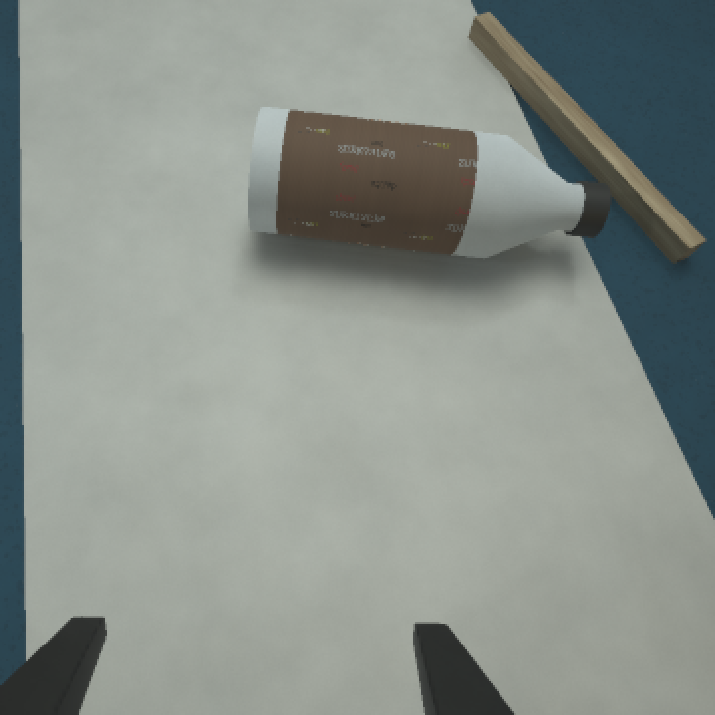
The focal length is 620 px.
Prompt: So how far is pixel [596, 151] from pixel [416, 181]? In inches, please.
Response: 6

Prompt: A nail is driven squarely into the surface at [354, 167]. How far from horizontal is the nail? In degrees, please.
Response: 61

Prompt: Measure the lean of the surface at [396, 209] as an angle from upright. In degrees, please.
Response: 29

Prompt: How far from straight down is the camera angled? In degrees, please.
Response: 26

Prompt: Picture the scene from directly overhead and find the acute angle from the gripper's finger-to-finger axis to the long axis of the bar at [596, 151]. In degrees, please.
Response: 61

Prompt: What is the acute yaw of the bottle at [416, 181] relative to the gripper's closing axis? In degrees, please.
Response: 6

